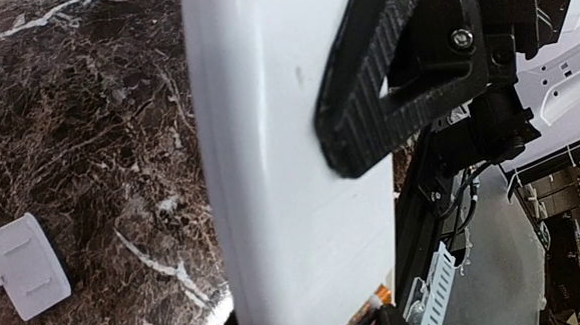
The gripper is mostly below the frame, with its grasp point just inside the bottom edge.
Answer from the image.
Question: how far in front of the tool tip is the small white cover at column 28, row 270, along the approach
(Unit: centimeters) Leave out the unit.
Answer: 2.7

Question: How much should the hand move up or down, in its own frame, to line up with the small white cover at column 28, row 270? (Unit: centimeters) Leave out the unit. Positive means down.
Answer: 2.8

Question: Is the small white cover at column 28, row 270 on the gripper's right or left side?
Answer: left

